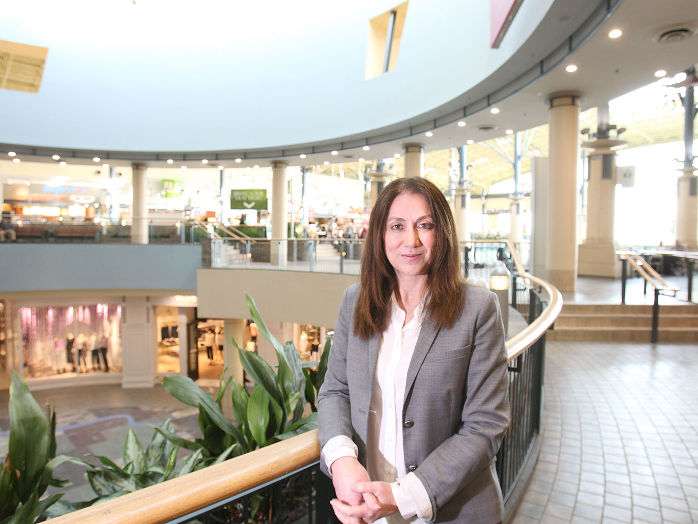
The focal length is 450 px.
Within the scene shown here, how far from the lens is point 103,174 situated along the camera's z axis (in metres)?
25.5

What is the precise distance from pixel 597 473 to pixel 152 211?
792 inches

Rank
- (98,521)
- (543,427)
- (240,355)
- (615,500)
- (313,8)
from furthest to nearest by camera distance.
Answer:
(313,8) > (543,427) > (615,500) > (240,355) > (98,521)

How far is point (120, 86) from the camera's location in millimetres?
16994

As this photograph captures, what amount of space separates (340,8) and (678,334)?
42.0 ft

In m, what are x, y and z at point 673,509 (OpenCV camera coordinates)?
(2.07, 1.58, 2.86)

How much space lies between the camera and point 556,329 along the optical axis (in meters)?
7.75

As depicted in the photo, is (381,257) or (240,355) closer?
(381,257)

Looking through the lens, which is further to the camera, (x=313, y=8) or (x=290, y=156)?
(x=290, y=156)

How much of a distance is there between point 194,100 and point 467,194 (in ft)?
56.8

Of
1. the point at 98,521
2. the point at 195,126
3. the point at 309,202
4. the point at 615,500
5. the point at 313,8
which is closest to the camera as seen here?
the point at 98,521

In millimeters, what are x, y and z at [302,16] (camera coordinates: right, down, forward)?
(-1504, -8039, 14937)

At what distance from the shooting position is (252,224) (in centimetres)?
2340

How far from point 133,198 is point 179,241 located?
5.99 metres

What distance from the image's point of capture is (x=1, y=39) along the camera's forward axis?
15.2 meters

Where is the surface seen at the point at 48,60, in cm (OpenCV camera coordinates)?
(-1059, -710, 1628)

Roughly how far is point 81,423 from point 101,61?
12.4 m

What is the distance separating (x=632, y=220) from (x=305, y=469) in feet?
123

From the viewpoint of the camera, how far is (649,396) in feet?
16.2

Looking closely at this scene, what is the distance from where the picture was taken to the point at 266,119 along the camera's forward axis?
16792 mm

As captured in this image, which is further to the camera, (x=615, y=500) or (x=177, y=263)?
(x=177, y=263)

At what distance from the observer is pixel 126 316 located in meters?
18.1

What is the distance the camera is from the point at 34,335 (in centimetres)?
1727
